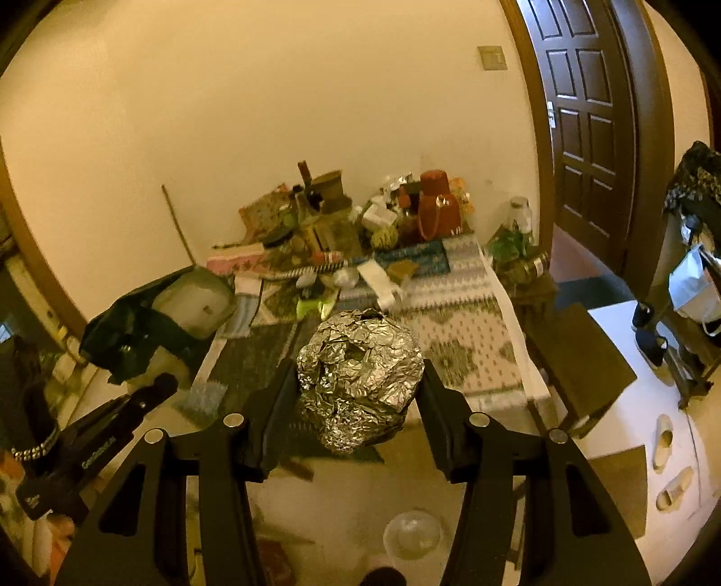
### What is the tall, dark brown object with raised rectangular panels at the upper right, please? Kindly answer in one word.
Door

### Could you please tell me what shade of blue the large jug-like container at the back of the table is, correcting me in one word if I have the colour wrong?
Red

### Less than 20 in between the lens and the spot at pixel <224, 234>? (Y/N)
N

### How far are the spot at pixel <407, 90> and the crinkled silver foil ball @ <358, 374> from each other? Answer in inches.
Straight line: 33.4 in.

### Along the viewing direction, how far away is the white cloth @ <381, 284>? Answer in inches.
Around 22.5 in.

### What depth would a depth sensor at the camera report for the spot @ <469, 343>? Answer in inches.
The spot @ <469, 343> sits about 16.1 in away.

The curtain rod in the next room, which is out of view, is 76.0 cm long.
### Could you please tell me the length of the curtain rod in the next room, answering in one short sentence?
The curtain rod is 76.0 cm long.

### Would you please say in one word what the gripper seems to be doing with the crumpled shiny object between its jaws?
Grasping

